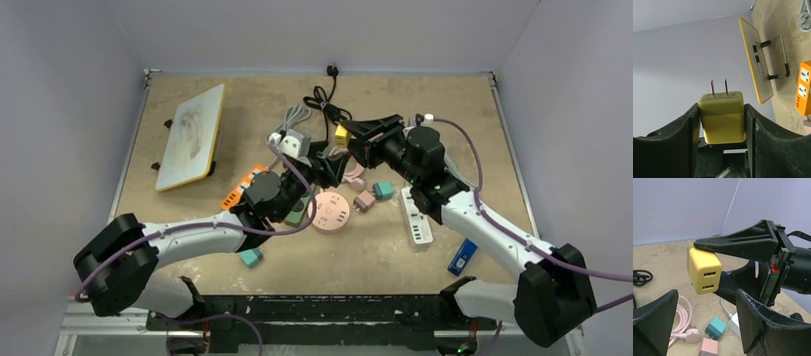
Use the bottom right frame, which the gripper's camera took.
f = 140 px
Looking at the teal adapter near (x=715, y=327), how wide is it (cm)? Digits only.
Answer: 4.1
How far does the pink adapter near (x=709, y=349) sit from the teal adapter near (x=715, y=327) (cm)? Digits only.
Answer: 5.7
